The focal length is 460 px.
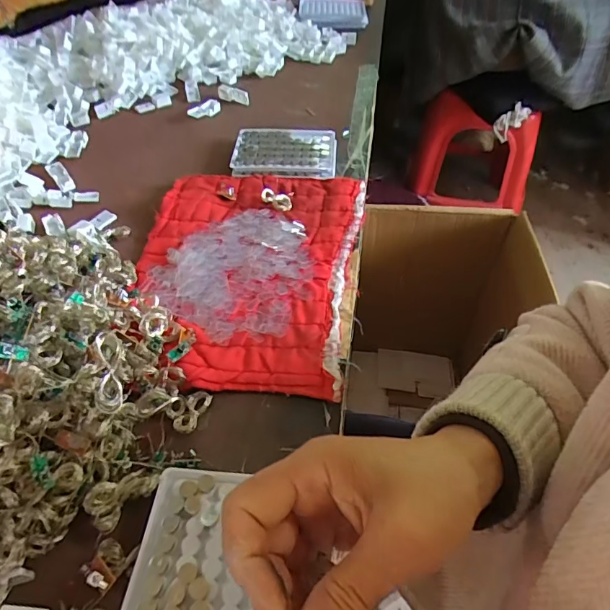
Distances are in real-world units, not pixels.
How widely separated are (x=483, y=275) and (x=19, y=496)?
3.129 feet

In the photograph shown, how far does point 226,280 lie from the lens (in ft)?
1.516

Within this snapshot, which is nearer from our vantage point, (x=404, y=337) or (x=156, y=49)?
(x=156, y=49)

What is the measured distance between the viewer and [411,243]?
0.969m

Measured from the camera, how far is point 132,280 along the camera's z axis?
46.3cm

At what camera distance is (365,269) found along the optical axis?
1.053 meters

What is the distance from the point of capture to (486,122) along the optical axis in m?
1.337

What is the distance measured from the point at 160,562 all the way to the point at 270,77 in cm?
76.2

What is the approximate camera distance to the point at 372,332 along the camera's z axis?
1203 millimetres

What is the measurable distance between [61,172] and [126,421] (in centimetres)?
39.2

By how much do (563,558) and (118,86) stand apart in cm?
81.3

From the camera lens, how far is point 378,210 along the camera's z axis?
2.953ft

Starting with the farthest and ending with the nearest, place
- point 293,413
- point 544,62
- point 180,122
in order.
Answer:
point 544,62, point 180,122, point 293,413

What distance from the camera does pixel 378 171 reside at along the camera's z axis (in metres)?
1.769

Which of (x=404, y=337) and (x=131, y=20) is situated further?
(x=404, y=337)

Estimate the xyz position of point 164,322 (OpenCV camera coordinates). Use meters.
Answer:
(-0.125, 0.016, 0.414)

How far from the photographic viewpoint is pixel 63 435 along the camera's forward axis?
30.8 cm

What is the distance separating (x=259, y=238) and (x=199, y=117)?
0.305 metres

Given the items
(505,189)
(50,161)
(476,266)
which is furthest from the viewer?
(505,189)

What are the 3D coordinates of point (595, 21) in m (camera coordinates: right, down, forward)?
(0.665, -0.650, 1.062)

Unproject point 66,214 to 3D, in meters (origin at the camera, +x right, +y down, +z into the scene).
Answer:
(-0.286, -0.109, 0.556)

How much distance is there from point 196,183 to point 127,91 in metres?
0.292

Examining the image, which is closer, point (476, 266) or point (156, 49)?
point (156, 49)
